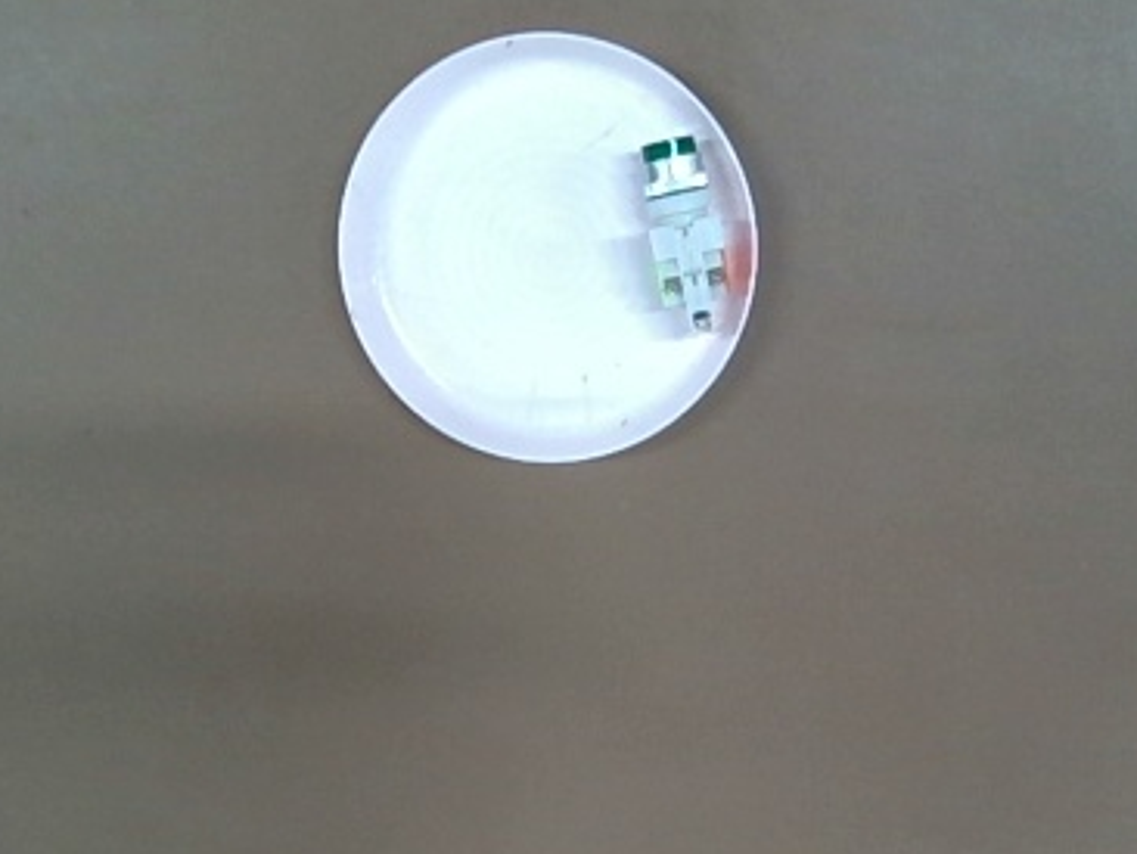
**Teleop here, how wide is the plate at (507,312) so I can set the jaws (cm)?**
18.7

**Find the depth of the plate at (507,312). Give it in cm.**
55.4

